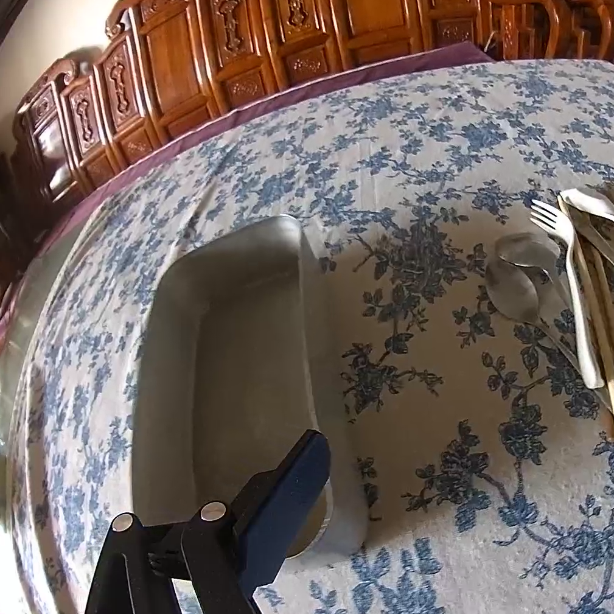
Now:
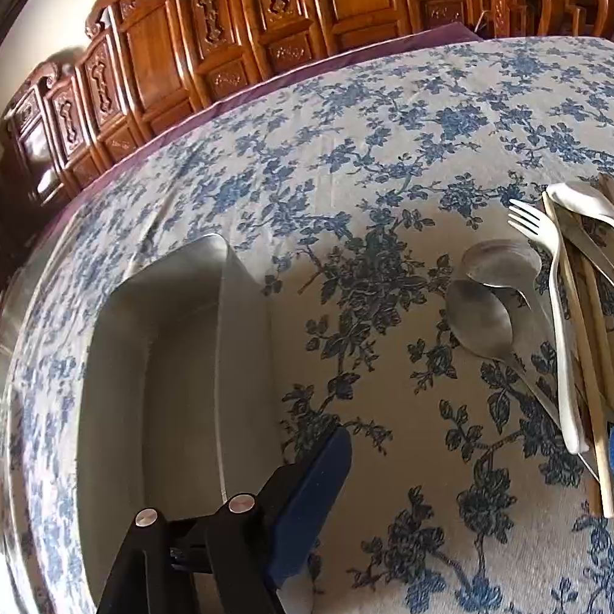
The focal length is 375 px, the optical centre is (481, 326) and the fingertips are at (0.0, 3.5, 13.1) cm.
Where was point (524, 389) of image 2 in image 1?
[549, 343]
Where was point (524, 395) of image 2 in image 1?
[549, 348]
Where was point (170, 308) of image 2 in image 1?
[226, 282]
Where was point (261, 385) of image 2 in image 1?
[324, 344]
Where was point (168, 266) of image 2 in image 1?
[231, 242]
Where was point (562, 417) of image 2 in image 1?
[581, 366]
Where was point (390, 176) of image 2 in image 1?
[427, 180]
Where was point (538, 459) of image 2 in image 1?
[563, 397]
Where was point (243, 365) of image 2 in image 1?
[316, 320]
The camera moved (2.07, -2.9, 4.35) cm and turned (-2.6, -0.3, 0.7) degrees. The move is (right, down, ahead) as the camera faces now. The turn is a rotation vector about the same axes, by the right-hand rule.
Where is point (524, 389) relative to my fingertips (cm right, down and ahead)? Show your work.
Same point in image 1: (549, 343)
Lens distortion: small
Without the rotation = (549, 343) rotated by (2.6, 0.3, -0.7) degrees = (551, 325)
Parallax in y = 325 - 389 = -64 px
Pixels from centre = 325 - 326 = -1 px
Depth = (focal length × move down - pixels from centre × move ahead) / parallax = (375 × (-2.9) - (-1) × 4.35) / (-64) = (-1087.5 - (-4.35)) / (-64) = -1083.15 / (-64) = 16.9 cm
Right of the camera = (x - centre x) × depth / focal length = (524 - 481) × 16.9 / 375 = 1.9 cm
Down from the camera = (y - centre y) × depth / focal length = (389 - 326) × 16.9 / 375 = 2.8 cm
From the fingertips = (right, down, depth) - fingertips = (1.9, 2.8, 16.9) - (0.0, 3.5, 13.1) = (1.9, -0.7, 3.8) cm
If I closed now, would that point be between the fingertips? no
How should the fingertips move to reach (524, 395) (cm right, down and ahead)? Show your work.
Same point in image 1: (549, 348)
Lens distortion: small
Without the rotation = (549, 348) rotated by (2.6, 0.3, -0.7) degrees = (551, 330)
Parallax in y = 330 - 395 = -65 px
Pixels from centre = 330 - 326 = 4 px
Depth = (focal length × move down - pixels from centre × move ahead) / parallax = (375 × (-2.9) - 4 × 4.35) / (-65) = (-1087.5 - 17.4) / (-65) = -1104.9 / (-65) = 17.0 cm
Right of the camera = (x - centre x) × depth / focal length = (524 - 481) × 17.0 / 375 = 1.9 cm
Down from the camera = (y - centre y) × depth / focal length = (395 - 326) × 17.0 / 375 = 3.1 cm
From the fingertips = (right, down, depth) - fingertips = (1.9, 3.1, 17.0) - (0.0, 3.5, 13.1) = (1.9, -0.4, 3.9) cm
If I closed now, would that point be between the fingertips? no
